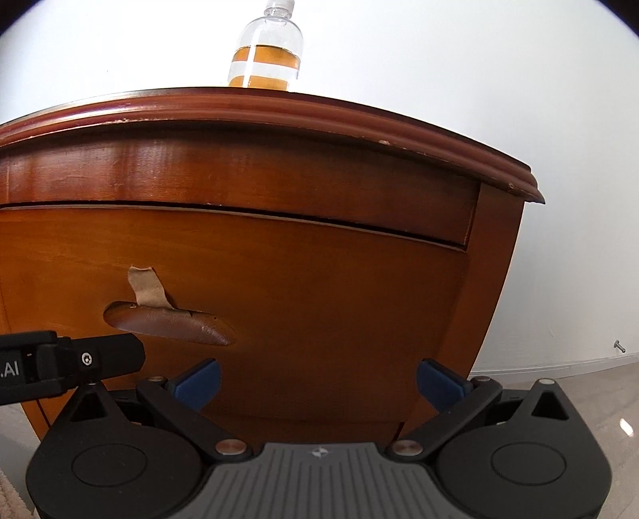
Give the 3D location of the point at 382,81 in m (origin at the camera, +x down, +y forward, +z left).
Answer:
(-0.410, 0.480, -0.122)

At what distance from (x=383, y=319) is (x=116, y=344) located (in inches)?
6.17

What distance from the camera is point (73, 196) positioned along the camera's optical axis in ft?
0.470

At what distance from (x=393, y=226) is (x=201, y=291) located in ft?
0.406

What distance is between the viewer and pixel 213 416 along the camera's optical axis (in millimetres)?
210

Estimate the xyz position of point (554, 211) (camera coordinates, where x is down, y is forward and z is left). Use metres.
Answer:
(-0.210, 0.612, -0.640)

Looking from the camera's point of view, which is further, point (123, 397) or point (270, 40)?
point (270, 40)

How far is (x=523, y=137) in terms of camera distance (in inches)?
21.16

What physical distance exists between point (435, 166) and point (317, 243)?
0.085m

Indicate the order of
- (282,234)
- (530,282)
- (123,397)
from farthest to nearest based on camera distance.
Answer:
(530,282) > (282,234) > (123,397)

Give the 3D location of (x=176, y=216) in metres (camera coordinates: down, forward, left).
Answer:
(-0.042, 0.155, 0.084)

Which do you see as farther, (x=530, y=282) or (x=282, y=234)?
(x=530, y=282)

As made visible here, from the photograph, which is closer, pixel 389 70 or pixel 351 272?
pixel 351 272

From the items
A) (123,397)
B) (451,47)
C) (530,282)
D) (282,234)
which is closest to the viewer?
(123,397)

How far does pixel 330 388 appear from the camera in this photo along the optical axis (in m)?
0.209

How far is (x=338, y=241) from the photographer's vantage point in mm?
170

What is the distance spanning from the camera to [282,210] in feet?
0.542

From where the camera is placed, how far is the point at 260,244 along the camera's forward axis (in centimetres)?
16.6

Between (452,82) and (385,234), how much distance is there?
22.60 inches

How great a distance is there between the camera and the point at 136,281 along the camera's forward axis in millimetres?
165

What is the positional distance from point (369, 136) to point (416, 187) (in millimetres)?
49

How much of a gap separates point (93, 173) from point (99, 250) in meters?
0.052

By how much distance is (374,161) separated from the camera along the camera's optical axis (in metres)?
0.158
